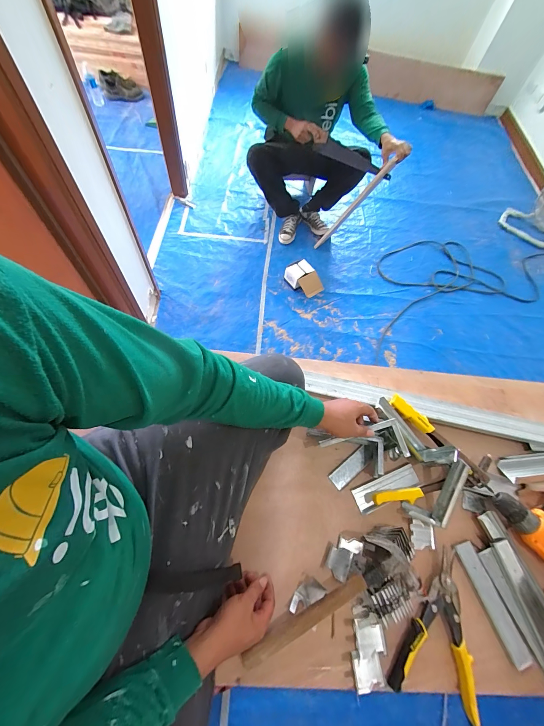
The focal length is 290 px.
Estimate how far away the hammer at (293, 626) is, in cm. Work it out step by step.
Edge pixels: (241, 661), (420, 582)
Physical size across the view ≈ 32.9 cm
Apparent size = √((420 - 241)² + (661 - 582)²) = 196 px
Distance = focal length · physical size / apparent size = 290 · 32.9 / 196 = 48.7 cm
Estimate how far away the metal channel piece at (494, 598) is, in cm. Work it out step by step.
Edge pixels: (463, 542), (527, 668)
Physical size across the view ≈ 26.7 cm
Apparent size = √((527 - 463)² + (668 - 542)²) = 141 px
Distance = focal length · physical size / apparent size = 290 · 26.7 / 141 = 54.9 cm
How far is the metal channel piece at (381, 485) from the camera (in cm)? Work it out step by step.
Edge pixels: (355, 503), (416, 473)
Physical size across the view ≈ 14.2 cm
Apparent size = √((416 - 355)² + (503 - 473)²) = 68 px
Distance = focal length · physical size / apparent size = 290 · 14.2 / 68 = 60.6 cm
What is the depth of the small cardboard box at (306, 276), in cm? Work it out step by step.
Edge pixels: (290, 264), (316, 295)
Physical size across the view ≈ 23.2 cm
Apparent size = √((316 - 290)² + (295 - 264)²) = 40 px
Distance = focal length · physical size / apparent size = 290 · 23.2 / 40 = 168.2 cm
